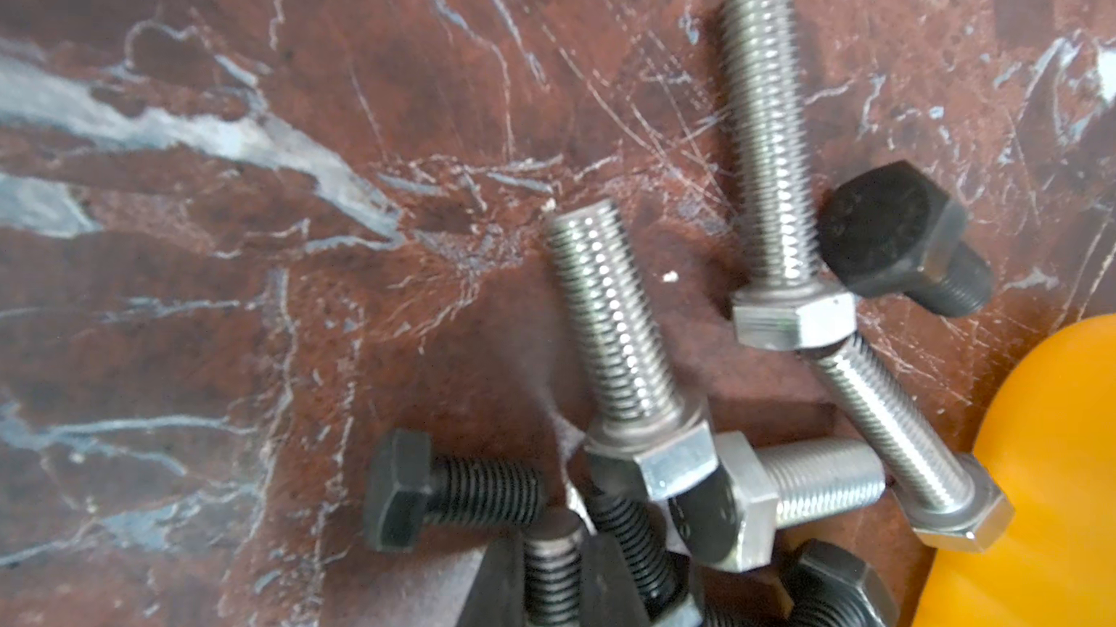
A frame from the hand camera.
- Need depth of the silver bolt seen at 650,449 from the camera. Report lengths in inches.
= 3.3
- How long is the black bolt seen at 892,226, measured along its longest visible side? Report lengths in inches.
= 1.7
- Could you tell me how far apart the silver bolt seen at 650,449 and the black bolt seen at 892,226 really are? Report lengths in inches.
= 2.5
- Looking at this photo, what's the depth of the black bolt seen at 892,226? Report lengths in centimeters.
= 9.8
